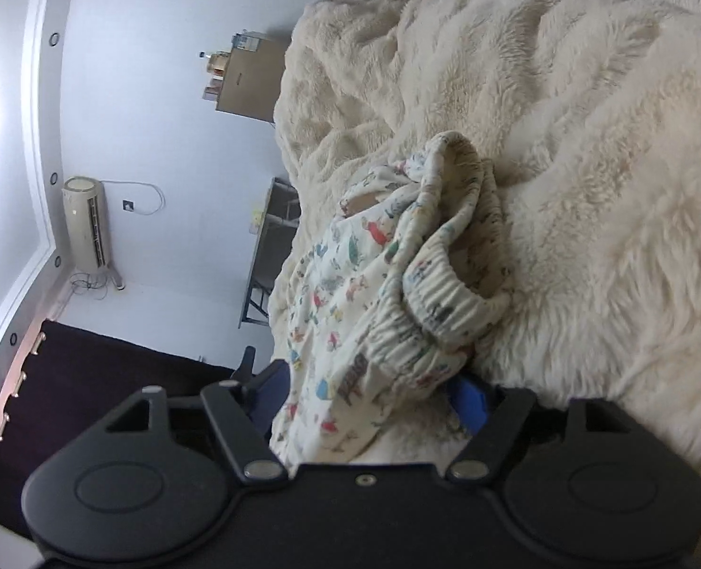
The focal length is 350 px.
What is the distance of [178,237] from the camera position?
7.966ft

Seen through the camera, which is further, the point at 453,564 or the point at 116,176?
the point at 116,176

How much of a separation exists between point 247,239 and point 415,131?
2304 mm

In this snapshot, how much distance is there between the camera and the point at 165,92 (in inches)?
64.14

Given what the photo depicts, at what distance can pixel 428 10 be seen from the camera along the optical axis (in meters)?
0.326

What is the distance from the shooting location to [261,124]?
5.998ft

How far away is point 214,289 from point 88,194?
133.6cm

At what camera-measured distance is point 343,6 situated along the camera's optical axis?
0.445 m

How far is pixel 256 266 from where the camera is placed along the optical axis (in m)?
2.083

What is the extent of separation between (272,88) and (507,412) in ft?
5.228

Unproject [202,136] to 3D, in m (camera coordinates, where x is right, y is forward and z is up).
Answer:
(-0.906, 1.864, 0.896)

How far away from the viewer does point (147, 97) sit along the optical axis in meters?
1.633

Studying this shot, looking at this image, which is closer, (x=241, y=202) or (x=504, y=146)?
(x=504, y=146)

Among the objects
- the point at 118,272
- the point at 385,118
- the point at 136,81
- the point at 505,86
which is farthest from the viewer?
the point at 118,272

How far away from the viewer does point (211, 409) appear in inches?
2.99

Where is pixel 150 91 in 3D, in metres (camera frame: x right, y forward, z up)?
(-1.210, 1.613, 1.145)

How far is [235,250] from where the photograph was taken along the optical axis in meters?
2.501

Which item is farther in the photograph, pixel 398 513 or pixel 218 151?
pixel 218 151

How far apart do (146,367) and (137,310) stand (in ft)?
2.038

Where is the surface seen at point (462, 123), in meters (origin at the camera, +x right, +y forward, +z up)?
(0.075, 0.211, 0.110)

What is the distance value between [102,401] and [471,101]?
2.696m

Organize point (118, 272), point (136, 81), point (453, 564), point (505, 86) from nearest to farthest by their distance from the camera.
point (453, 564) → point (505, 86) → point (136, 81) → point (118, 272)

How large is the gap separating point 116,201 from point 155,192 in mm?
394
